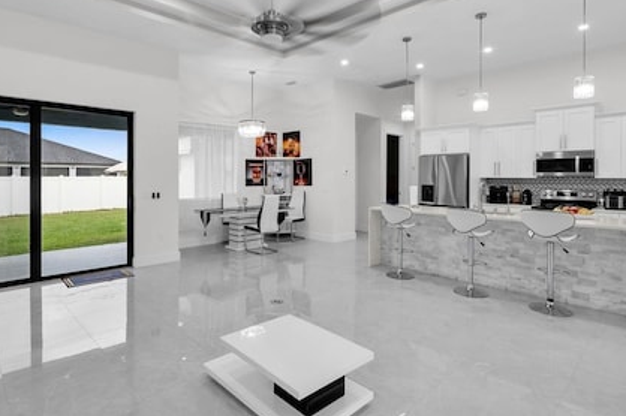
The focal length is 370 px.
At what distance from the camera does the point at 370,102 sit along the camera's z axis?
8477 millimetres

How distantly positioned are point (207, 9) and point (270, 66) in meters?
2.03

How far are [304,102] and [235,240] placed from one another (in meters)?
3.43

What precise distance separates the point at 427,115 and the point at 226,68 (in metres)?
4.16

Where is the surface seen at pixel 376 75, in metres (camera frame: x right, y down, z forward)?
(1.29, -2.74, 7.28)

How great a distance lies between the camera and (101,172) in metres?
5.41

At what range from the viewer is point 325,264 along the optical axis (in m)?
5.92

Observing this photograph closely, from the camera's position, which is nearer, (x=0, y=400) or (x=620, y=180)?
(x=0, y=400)

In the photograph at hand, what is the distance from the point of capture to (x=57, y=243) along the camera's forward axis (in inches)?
204

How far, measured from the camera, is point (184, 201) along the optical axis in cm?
741

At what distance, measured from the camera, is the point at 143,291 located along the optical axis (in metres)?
4.52

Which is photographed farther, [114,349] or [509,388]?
[114,349]

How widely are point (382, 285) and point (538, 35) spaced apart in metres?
4.19

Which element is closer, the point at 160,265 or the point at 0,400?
the point at 0,400

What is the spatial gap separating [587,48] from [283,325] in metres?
6.47

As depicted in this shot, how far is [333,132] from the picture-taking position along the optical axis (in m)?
7.66

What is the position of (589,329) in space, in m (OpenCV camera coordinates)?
(2.51, 1.09, 3.48)

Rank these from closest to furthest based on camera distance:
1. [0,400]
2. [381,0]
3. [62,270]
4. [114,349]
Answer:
[0,400] → [114,349] → [381,0] → [62,270]

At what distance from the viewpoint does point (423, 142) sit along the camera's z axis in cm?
750

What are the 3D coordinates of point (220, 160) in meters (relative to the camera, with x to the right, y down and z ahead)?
(-2.03, -1.08, 7.92)

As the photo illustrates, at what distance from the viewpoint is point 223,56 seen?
19.5ft

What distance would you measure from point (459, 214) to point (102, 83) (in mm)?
5185

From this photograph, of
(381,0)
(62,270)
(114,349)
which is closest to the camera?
(114,349)
